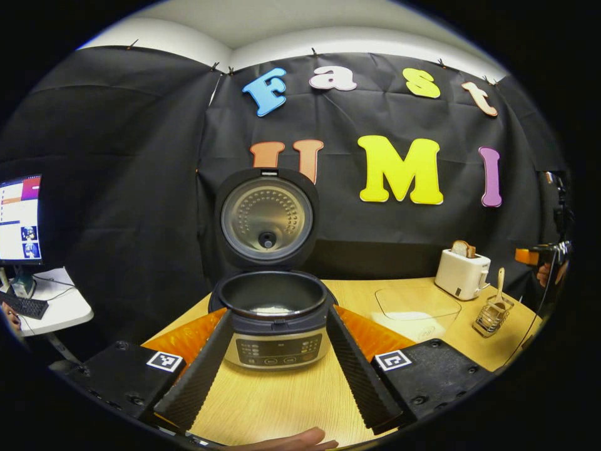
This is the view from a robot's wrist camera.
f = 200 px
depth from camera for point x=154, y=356 5.2 centimetres.
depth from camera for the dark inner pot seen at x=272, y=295 39.8 centimetres.
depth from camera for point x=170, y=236 70.9 centimetres.
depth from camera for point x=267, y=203 39.6 centimetres.
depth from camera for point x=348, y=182 69.4 centimetres.
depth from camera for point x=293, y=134 74.1 centimetres.
